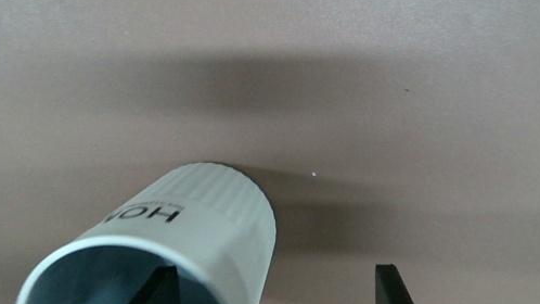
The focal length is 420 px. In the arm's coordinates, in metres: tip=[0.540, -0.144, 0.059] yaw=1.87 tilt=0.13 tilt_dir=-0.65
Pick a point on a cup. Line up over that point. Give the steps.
Cup: at (216, 227)
Spot straight below the gripper: (297, 210)
Error right in the image ~ -0.025 m
Error up in the image ~ 0.018 m (measured in the arm's xy plane; from this camera angle, the point appears below the landing spot)
Image right, in the arm's axes = (cos(yaw), sin(yaw)) = (cos(1.87), sin(1.87)) = (-0.295, 0.956)
Image up, in the arm's axes = (-sin(yaw), cos(yaw)) = (-0.956, -0.295)
Move = error right * image right + error up * image up = -0.025 * (-0.295, 0.956) + 0.018 * (-0.956, -0.295) = (-0.010, -0.029) m
Target = tip + move = (0.540, -0.144) + (-0.010, -0.029) = (0.530, -0.173) m
Distance to move = sqrt((-0.010)**2 + (-0.029)**2) = 0.031 m
Lined up to begin with (within 0.02 m)? 0.031 >= 0.02, so no
